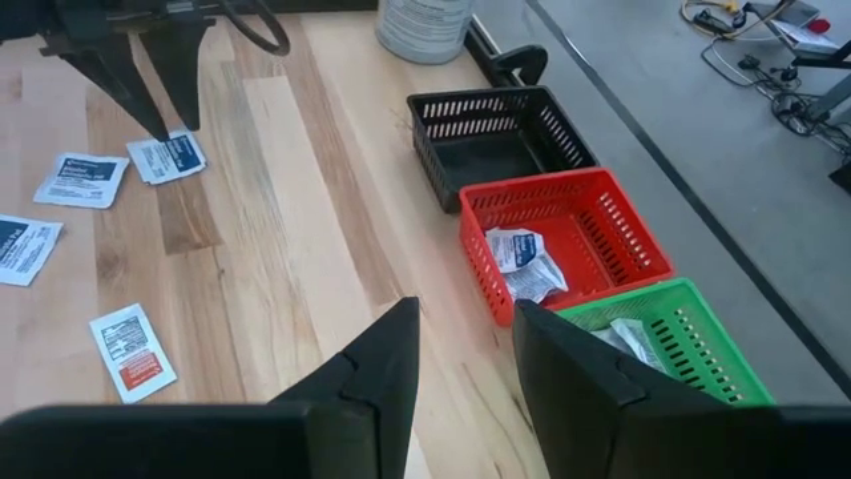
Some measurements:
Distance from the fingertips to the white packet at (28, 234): 35.2 cm.
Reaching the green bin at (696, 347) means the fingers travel 20.2 cm right, 14.2 cm down and 19.1 cm forward.
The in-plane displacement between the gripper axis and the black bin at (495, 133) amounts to 6.2 cm right and 0.0 cm up.
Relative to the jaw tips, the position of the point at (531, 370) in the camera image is lower.
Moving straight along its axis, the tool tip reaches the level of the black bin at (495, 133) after 37.5 cm.
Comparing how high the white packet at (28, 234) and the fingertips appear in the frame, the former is higher.
